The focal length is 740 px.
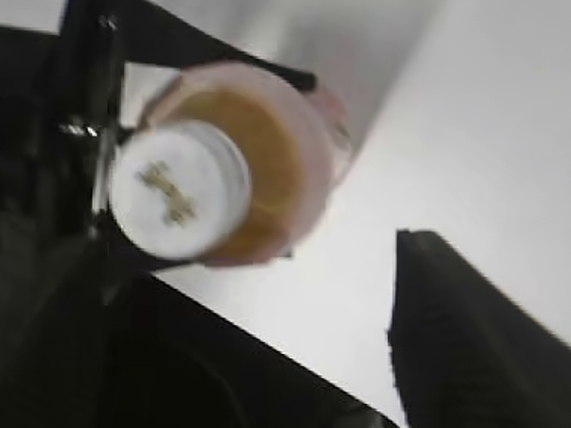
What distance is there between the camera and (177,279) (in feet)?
1.37

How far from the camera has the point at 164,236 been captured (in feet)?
0.54

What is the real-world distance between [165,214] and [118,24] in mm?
105

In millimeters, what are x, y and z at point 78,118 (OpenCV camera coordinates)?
(-68, -31, 240)

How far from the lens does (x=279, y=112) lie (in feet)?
0.67

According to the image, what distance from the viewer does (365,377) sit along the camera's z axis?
40.1 centimetres

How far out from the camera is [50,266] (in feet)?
0.34

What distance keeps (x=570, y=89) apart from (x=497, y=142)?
4.0 cm

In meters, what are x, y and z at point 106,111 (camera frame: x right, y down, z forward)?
(-0.063, -0.036, 0.259)

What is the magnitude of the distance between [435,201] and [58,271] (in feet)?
0.96

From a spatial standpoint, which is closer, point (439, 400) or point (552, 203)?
point (439, 400)

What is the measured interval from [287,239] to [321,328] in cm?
19.8

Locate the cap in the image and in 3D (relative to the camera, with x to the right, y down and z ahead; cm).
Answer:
(179, 185), at (-2.3, -0.6, 16.2)

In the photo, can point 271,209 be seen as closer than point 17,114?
Yes

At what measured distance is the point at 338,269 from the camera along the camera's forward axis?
0.39m

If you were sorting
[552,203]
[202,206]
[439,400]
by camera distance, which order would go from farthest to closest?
[552,203], [202,206], [439,400]

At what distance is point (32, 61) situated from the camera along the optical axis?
0.23 meters

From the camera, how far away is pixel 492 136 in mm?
362
